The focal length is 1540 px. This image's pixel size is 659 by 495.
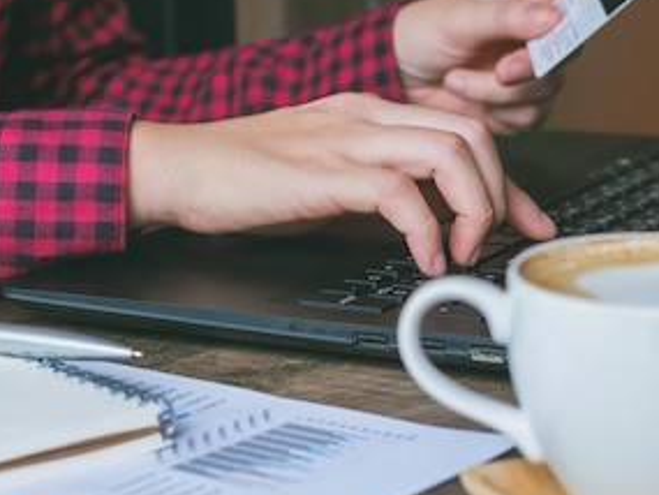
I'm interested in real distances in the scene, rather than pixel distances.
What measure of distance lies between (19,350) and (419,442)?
0.66 feet

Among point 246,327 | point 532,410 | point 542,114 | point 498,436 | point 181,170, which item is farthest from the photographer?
point 542,114

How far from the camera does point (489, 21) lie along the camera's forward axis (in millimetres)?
1163

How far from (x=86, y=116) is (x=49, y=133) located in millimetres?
25

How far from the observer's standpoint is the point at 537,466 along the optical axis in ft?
1.86

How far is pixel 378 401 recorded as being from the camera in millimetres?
683

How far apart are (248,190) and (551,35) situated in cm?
29

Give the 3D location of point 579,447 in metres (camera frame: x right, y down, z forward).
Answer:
(0.08, 0.06, 0.49)

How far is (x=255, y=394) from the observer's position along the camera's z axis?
2.27ft

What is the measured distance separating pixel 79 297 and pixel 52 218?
0.31 feet

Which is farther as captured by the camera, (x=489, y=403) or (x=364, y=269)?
(x=364, y=269)

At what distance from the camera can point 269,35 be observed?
2.29 metres

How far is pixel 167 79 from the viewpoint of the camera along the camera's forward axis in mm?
1453

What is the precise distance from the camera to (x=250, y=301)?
796 millimetres

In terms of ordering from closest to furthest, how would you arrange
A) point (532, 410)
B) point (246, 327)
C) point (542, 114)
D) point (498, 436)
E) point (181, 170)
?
1. point (532, 410)
2. point (498, 436)
3. point (246, 327)
4. point (181, 170)
5. point (542, 114)

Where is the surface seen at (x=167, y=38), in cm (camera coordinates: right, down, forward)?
(-24, -31, 224)

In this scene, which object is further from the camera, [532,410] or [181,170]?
[181,170]

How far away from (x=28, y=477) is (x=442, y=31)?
2.34 ft

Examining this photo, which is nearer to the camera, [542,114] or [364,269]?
[364,269]

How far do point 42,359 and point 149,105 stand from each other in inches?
29.5

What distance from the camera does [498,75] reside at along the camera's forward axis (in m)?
1.15

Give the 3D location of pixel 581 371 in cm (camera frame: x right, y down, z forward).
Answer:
(8, 4, 48)

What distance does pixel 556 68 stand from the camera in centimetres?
109
